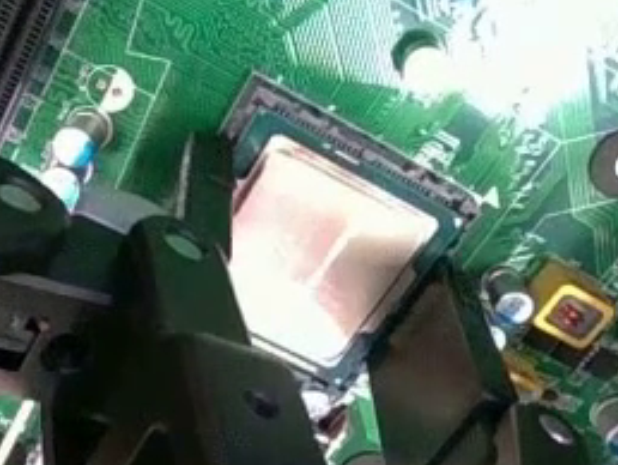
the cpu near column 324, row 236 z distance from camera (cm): 15.3
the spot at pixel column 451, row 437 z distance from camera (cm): 12.8
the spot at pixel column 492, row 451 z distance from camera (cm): 12.0
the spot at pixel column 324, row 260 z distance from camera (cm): 15.5
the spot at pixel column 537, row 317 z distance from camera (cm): 15.9
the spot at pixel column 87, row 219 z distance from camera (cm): 12.0
